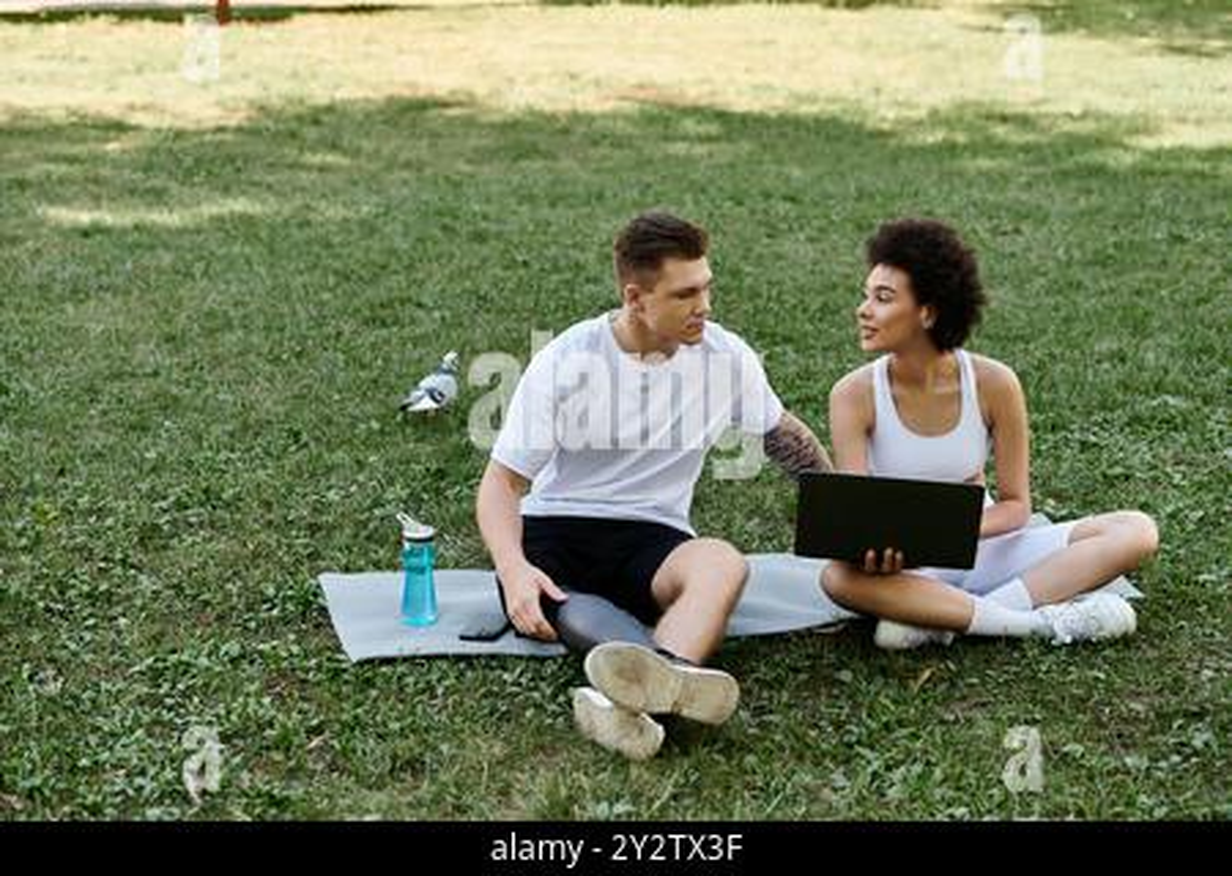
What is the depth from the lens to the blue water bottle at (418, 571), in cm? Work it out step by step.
Edge pixels: (416, 519), (420, 627)
Actual span across the line of sight: about 25.9 cm
Apparent span = sqrt((420 - 416)^2 + (627 - 519)^2) = 108 px
Focal length: about 1900 px
Depth = focal length * actual span / apparent span = 1900 * 25.9 / 108 = 455.6 cm
